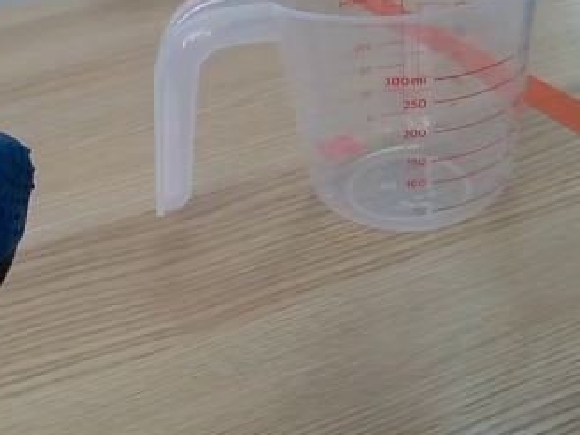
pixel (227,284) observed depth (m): 0.24
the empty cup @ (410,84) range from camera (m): 0.21
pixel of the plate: not visible
